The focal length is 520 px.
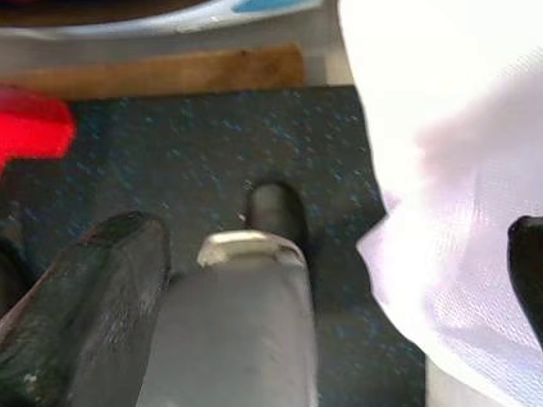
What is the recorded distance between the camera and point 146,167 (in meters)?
0.631

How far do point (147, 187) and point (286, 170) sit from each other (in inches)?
6.74

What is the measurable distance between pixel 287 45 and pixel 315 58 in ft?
0.340

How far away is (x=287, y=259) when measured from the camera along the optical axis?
0.931ft

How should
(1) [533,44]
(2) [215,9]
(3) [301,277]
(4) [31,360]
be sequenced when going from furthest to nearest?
1. (2) [215,9]
2. (3) [301,277]
3. (1) [533,44]
4. (4) [31,360]

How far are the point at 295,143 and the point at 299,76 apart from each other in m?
0.113

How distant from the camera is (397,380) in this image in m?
0.650

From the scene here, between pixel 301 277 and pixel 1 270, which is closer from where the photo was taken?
pixel 301 277

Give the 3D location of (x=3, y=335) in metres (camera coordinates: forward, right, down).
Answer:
(0.060, -0.032, 0.016)

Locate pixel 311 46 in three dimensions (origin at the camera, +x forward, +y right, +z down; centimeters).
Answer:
(77.2, 6.0, -23.3)

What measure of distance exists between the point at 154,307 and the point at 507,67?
126mm

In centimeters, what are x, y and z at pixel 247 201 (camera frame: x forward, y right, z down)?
(62.7, -2.9, -0.2)

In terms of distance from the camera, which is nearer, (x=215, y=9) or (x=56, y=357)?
(x=56, y=357)

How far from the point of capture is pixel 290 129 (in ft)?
2.034

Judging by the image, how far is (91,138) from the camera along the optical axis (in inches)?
24.80

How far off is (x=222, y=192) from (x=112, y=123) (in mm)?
158

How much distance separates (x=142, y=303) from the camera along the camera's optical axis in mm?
79

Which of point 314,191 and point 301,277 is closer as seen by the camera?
point 301,277

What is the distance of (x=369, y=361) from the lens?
647 mm

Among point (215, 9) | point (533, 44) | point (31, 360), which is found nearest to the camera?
point (31, 360)

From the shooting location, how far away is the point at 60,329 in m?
0.060

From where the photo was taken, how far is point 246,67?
0.686 m
